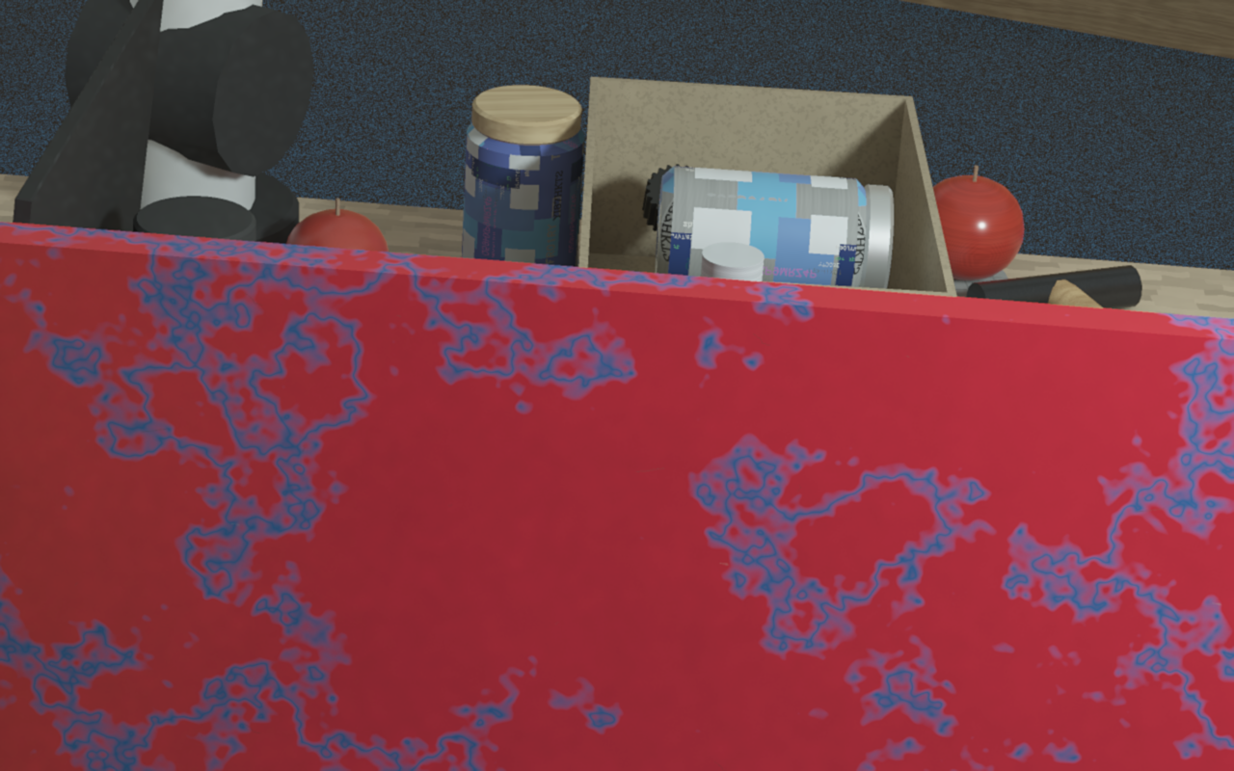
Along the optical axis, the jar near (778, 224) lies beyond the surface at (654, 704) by 0.36 metres.
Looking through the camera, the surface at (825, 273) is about 1.58 metres away.
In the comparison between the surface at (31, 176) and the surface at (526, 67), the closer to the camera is the surface at (31, 176).
